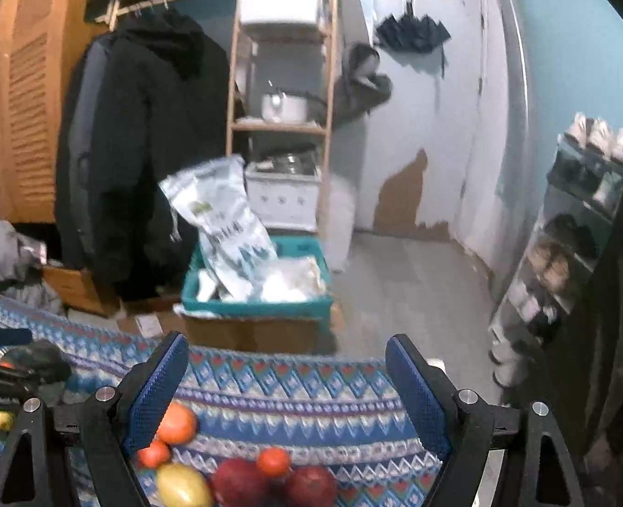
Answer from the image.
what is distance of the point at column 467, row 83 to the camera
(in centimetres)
Roughly 127.9 centimetres from the viewpoint.
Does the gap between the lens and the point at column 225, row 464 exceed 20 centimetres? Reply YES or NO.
YES
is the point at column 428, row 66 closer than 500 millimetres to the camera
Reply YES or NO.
NO
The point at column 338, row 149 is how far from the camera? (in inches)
Estimated at 41.7 inches.
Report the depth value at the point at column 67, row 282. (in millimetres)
It's about 795 millimetres away.
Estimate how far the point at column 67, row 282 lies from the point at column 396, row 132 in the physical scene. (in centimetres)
My estimate is 175.2 centimetres.
